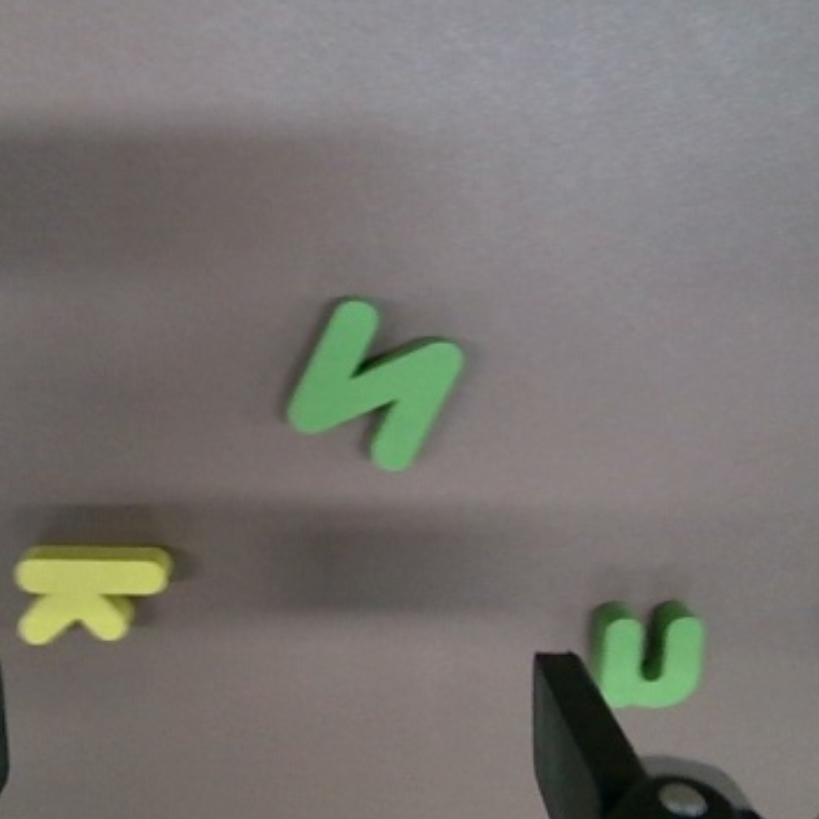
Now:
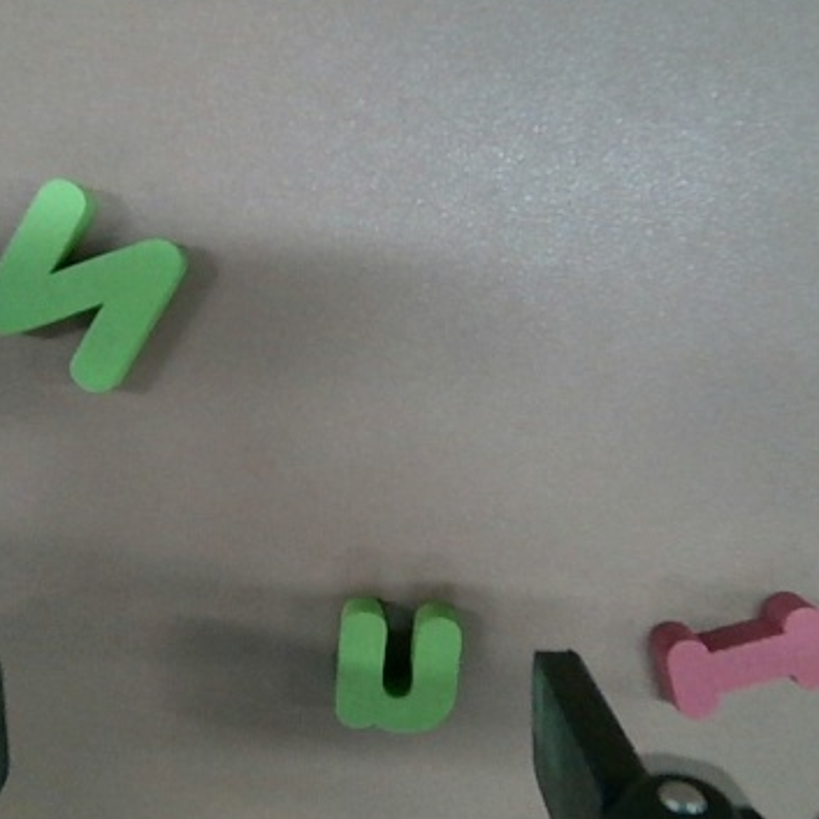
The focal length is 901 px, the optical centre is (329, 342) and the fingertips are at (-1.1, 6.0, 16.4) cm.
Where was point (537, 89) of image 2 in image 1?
[749, 178]
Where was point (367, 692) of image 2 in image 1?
[628, 679]
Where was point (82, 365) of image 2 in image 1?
[381, 450]
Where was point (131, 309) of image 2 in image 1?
[420, 401]
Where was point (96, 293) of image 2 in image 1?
[390, 391]
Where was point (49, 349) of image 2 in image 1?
[346, 435]
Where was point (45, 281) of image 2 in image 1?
[347, 385]
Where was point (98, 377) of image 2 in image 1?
[394, 458]
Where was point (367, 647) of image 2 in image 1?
[626, 645]
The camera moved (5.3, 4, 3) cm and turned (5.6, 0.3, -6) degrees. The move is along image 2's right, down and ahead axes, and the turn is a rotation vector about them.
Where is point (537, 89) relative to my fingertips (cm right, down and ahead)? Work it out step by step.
Match in image 1: (749, 178)
Lens distortion: small
With the camera's turn undone = (749, 178) rotated by (-5.6, -0.3, 6) degrees = (749, 312)
Disparity in y = 312 − 89 = 223 px
Pixels from centre = 312 − 342 = -30 px
Depth = (focal length × move down − pixels from centre × move ahead) / disparity = (901 × 4 − (-30) × 3) / 223 = (3604 − (-90)) / 223 = 3694 / 223 = 16.6 cm
Right of the camera = (x − centre x) × depth / focal length = (537 − 329) × 16.6 / 901 = 3.8 cm
Down from the camera = (y − centre y) × depth / focal length = (89 − 342) × 16.6 / 901 = -4.7 cm
Offset = (right, down, depth) − fingertips = (3.8, -4.7, 16.6) − (-1.1, 6.0, 16.4) = (4.9, -10.7, 0.2) cm
Would the fingertips close on that exact spot? no
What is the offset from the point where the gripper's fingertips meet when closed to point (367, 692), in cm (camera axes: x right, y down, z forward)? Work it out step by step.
Match in image 1: (628, 679)
Lens distortion: small
With the camera's turn undone = (628, 679) rotated by (-5.6, -0.3, 6) degrees = (593, 814)
Disparity in x = 593 − 367 = 226 px
Pixels from centre = 593 − 329 = 264 px
Depth = (focal length × move right − pixels from centre × move ahead) / disparity = (901 × 5.3 − 264 × 3) / 226 = (4775.3 − 792) / 226 = 3983.3 / 226 = 17.6 cm
Right of the camera = (x − centre x) × depth / focal length = (367 − 329) × 17.6 / 901 = 0.7 cm
Down from the camera = (y − centre y) × depth / focal length = (692 − 342) × 17.6 / 901 = 6.8 cm
Offset = (right, down, depth) − fingertips = (0.7, 6.8, 17.6) − (-1.1, 6.0, 16.4) = (1.8, 0.8, 1.2) cm
Would the fingertips close on that exact spot? maybe
